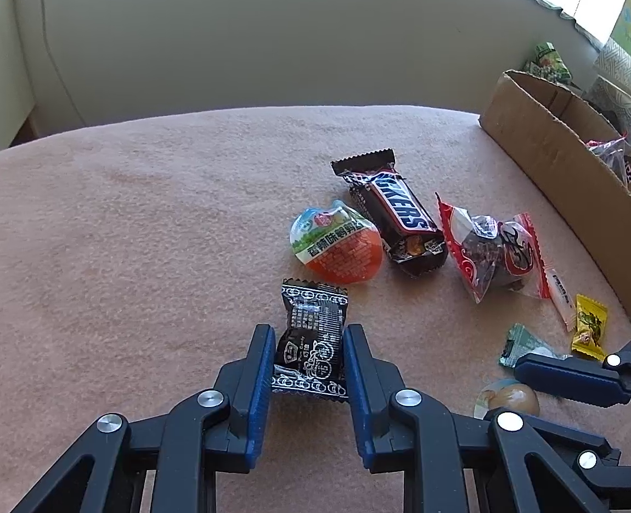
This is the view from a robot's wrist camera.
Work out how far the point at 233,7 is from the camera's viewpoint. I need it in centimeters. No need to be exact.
45cm
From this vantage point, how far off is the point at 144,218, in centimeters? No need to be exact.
16cm
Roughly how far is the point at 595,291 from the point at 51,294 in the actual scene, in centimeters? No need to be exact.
33cm
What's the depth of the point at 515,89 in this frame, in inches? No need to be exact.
9in
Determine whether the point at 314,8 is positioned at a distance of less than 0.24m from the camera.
No
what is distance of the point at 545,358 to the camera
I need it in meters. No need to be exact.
0.12m
